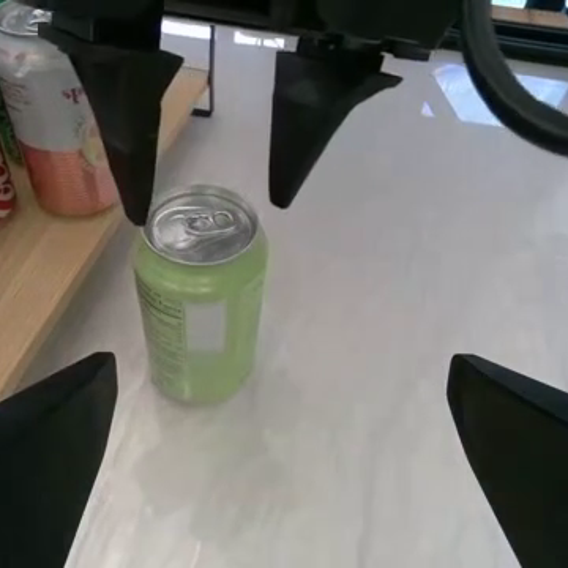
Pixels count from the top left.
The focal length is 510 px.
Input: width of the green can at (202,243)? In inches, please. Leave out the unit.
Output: 2
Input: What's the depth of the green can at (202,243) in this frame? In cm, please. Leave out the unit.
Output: 23
